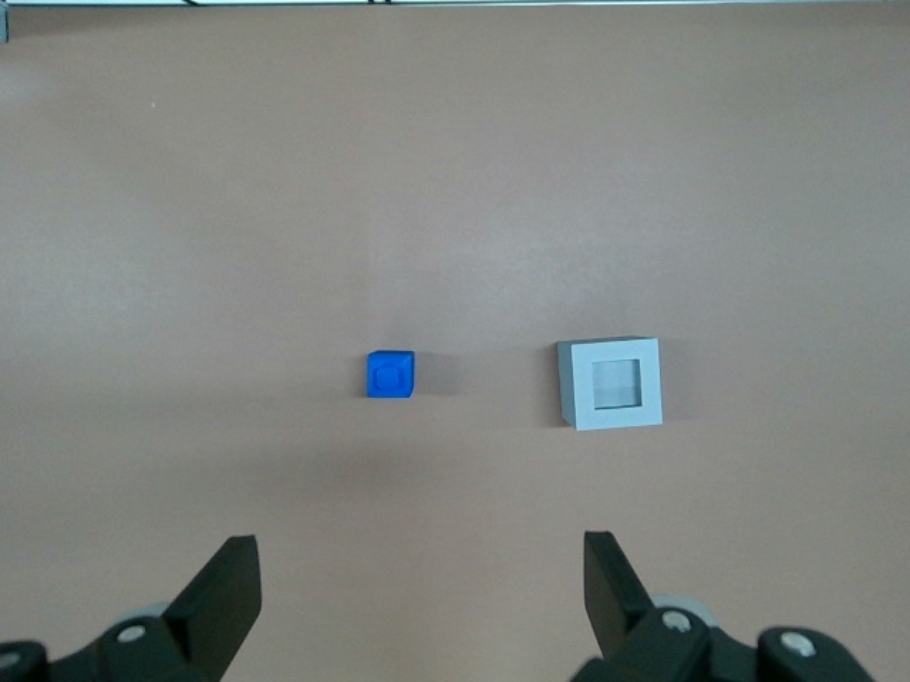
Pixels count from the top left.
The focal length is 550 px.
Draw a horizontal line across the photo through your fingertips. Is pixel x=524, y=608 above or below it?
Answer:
below
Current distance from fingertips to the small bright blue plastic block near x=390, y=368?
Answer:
41.8 cm
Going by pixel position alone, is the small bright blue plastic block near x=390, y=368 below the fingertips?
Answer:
no
